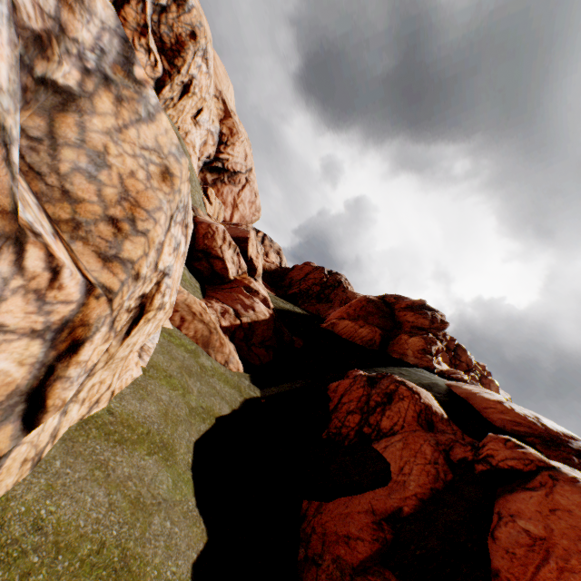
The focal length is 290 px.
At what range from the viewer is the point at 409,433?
12602 mm

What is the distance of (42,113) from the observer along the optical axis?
170 inches

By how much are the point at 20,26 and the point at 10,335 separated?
3.71m

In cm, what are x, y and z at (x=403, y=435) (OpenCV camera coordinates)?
(490, 628, 1260)

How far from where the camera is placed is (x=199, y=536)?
7617mm

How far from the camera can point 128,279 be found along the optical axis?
5.31 meters

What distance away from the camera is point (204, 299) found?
22047 millimetres

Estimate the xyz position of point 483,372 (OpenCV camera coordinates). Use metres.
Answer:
(49.89, 21.25, 75.12)

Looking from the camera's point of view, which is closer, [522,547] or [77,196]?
[77,196]

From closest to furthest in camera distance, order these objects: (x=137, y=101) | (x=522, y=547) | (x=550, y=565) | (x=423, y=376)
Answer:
(x=137, y=101), (x=550, y=565), (x=522, y=547), (x=423, y=376)

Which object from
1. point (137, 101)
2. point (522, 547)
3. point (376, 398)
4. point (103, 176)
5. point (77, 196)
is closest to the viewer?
point (77, 196)

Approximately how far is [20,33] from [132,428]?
339 inches

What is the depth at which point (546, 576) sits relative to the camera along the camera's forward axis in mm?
7219

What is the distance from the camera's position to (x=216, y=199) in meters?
59.0

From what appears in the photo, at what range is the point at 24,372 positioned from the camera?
4125 millimetres

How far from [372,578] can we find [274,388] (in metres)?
9.87

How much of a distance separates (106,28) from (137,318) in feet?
18.1

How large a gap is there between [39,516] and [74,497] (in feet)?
2.28

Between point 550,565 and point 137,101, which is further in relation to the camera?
point 550,565

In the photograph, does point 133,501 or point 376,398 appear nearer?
point 133,501

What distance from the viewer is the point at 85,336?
15.6 feet

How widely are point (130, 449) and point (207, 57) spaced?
52641 mm

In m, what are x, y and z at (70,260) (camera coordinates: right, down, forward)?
(-3.18, -0.43, 4.20)
